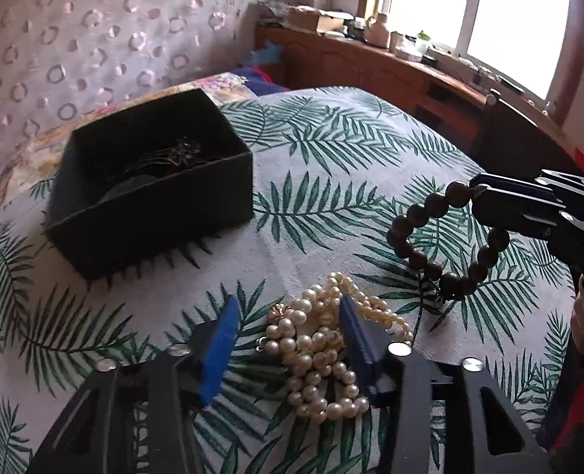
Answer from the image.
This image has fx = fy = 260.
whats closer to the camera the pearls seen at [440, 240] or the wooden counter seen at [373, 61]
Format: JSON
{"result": "pearls"}
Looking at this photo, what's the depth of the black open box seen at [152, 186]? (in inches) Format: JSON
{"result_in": 4.4}
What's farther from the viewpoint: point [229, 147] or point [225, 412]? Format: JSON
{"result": "point [229, 147]"}
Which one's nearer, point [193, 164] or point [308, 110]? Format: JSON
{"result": "point [193, 164]"}
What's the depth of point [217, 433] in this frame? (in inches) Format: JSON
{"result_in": 3.7}
